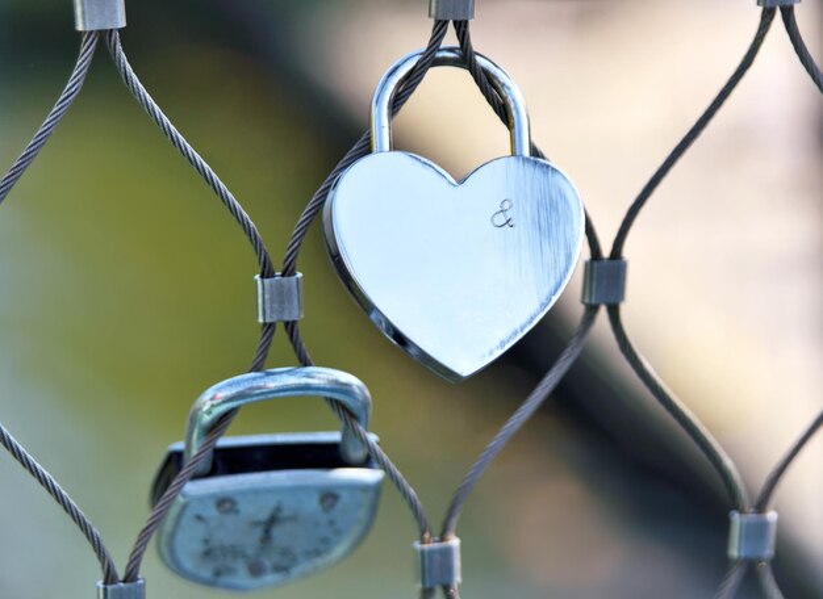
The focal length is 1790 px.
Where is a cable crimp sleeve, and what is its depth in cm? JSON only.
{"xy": [752, 536], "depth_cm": 37.1}
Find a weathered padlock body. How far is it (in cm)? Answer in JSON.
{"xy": [266, 511], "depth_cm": 32.7}
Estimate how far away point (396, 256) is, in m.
0.304
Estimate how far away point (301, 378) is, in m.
0.311
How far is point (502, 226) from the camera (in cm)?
31.0
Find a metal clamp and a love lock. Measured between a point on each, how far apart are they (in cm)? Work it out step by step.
Metal clamp: at (279, 298), depth ≈ 31.2 cm
Love lock: at (452, 238), depth ≈ 30.8 cm
Gap in the image plane ≈ 3.2 cm
Depth gap = 31.2 - 30.8 = 0.4 cm
Straight-line distance = √(gap in the image plane² + depth gap²) = √(3.2² + 0.4²) = 3.2 cm
